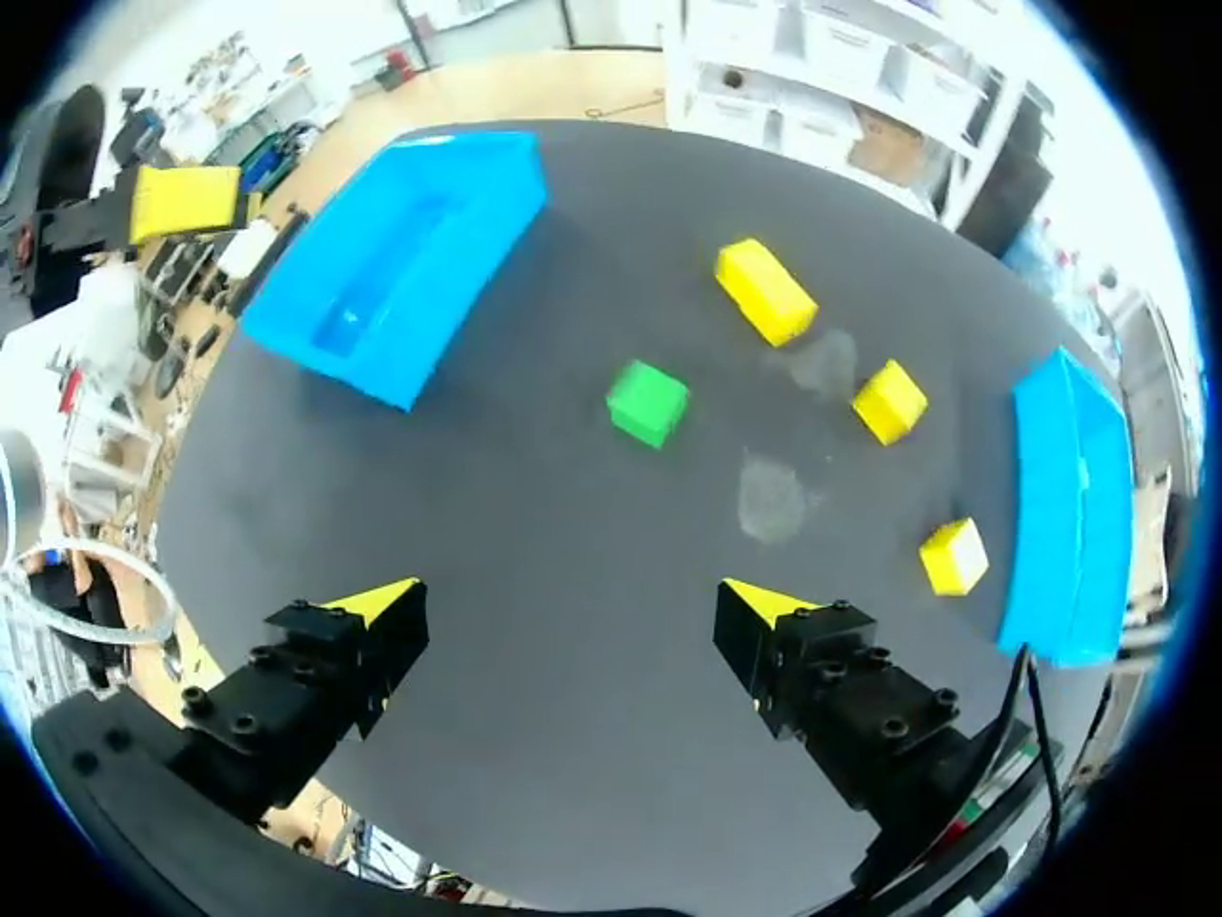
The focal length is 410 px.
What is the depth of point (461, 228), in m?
0.221
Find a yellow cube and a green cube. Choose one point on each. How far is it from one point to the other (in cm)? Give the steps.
Yellow cube: pixel (770, 297), depth ≈ 20.8 cm
Green cube: pixel (646, 402), depth ≈ 19.9 cm
Gap across the image ≈ 10.2 cm
Depth gap = 20.8 - 19.9 = 0.9 cm
Total distance = √(gap across the image² + depth gap²) = √(10.2² + 0.9²) = 10.2 cm
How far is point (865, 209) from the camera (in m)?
0.255
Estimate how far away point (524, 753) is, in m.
0.177
